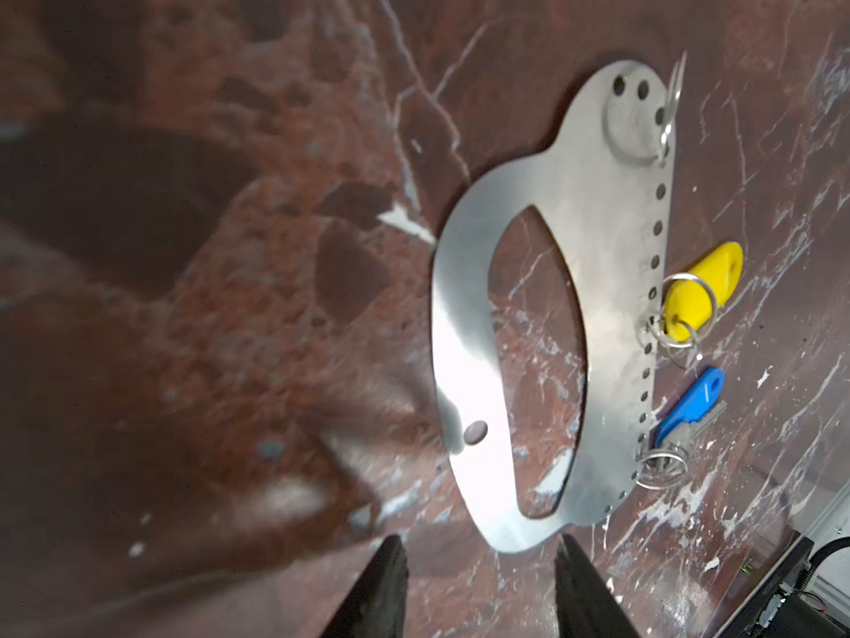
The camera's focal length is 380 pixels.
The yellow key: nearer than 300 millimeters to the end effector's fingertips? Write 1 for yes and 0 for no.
1
